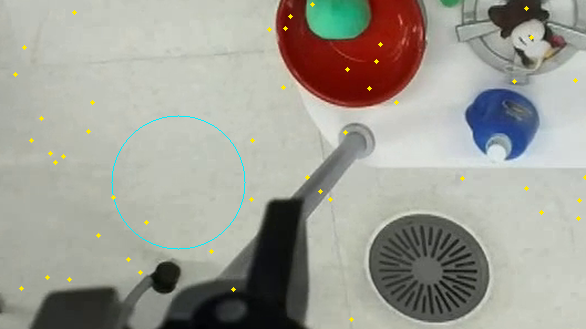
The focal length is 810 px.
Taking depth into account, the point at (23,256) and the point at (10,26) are 53 cm apart.
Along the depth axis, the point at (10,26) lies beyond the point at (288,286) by 152 cm.
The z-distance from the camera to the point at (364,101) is 86 cm.
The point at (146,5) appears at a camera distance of 153 cm.
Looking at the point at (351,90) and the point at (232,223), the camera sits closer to the point at (351,90).
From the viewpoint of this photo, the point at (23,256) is 188 cm away.
